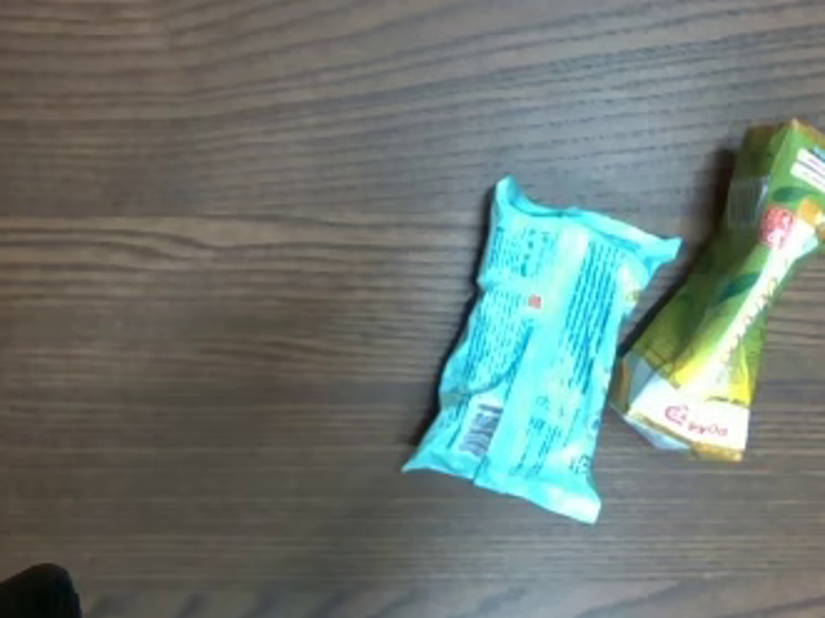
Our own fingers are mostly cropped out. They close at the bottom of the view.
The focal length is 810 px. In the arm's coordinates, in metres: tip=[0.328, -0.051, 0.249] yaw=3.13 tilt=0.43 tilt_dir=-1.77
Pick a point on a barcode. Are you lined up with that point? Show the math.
Barcode: at (484, 422)
Spot straight below the gripper: (437, 388)
Gap right in the picture ≈ 0.019 m
Gap up in the picture ≈ -0.014 m
Picture right, in the arm's axes = (cos(yaw), sin(yaw)) = (cos(3.13), sin(3.13)) = (-1.000, 0.012)
Picture up, in the arm's axes = (-sin(yaw), cos(yaw)) = (-0.012, -1.000)
Move = gap right × picture right + gap up × picture up = 0.019 × (-1.000, 0.012) + (-0.014) × (-0.012, -1.000) = (-0.019, 0.014) m
New position = tip + move = (0.328, -0.051) + (-0.019, 0.014) = (0.309, -0.037) m
Length of the move = √((-0.019)² + 0.014²) = 0.024 m
Lined up (within 0.02 m)? 0.024 ≥ 0.02, so no
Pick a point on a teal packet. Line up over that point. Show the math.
Teal packet: at (569, 270)
Spot straight below the gripper: (437, 388)
Gap right in the picture ≈ 0.052 m
Gap up in the picture ≈ 0.049 m
Picture right, in the arm's axes = (cos(yaw), sin(yaw)) = (cos(3.13), sin(3.13)) = (-1.000, 0.012)
Picture up, in the arm's axes = (-sin(yaw), cos(yaw)) = (-0.012, -1.000)
Move = gap right × picture right + gap up × picture up = 0.052 × (-1.000, 0.012) + 0.049 × (-0.012, -1.000) = (-0.053, -0.048) m
New position = tip + move = (0.328, -0.051) + (-0.053, -0.048) = (0.275, -0.099) m
Length of the move = √((-0.053)² + (-0.048)²) = 0.072 m
Lined up already (within 0.02 m)? 0.072 ≥ 0.02, so no
